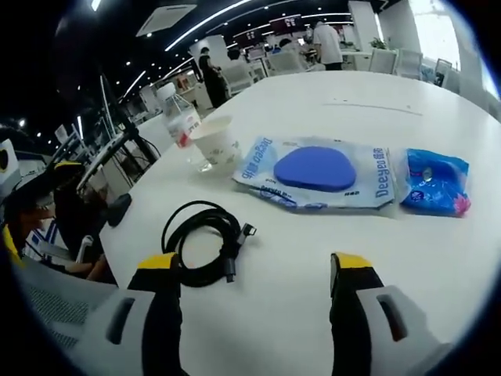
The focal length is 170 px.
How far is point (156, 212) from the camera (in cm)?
27.0
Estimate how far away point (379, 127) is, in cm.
23.9
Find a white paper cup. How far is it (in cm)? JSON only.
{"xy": [220, 148], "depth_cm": 23.4}
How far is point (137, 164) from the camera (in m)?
1.313
